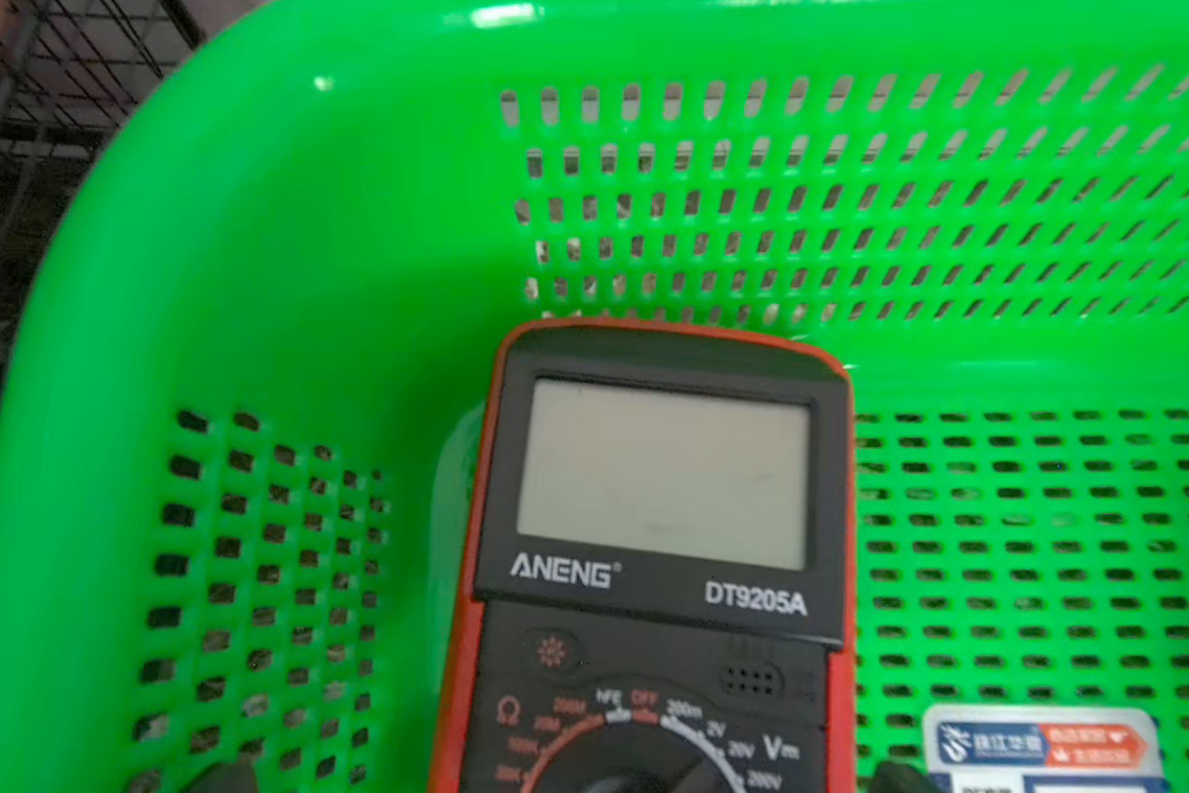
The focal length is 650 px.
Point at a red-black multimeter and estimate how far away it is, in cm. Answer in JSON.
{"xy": [642, 780], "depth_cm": 12.5}
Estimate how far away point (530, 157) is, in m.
0.128
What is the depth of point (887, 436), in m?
0.174
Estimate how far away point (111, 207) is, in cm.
9.6
